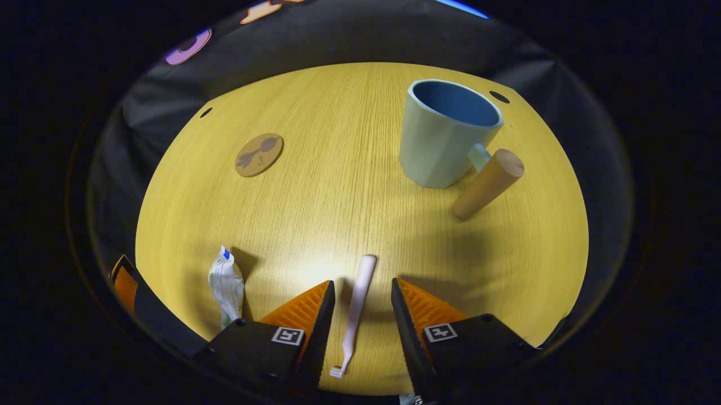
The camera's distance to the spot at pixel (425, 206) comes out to 180 millimetres.
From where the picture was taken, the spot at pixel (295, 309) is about 94 millimetres away.
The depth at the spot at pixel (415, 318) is 82 millimetres.
